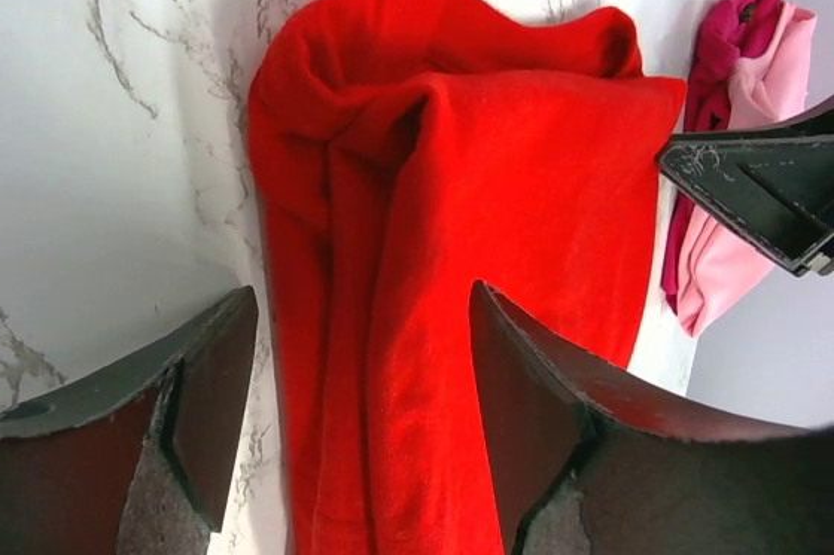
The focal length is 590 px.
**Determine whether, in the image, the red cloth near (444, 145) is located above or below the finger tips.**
Above.

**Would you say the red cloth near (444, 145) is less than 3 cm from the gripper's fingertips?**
No.

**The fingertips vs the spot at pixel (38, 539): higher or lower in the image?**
Higher.

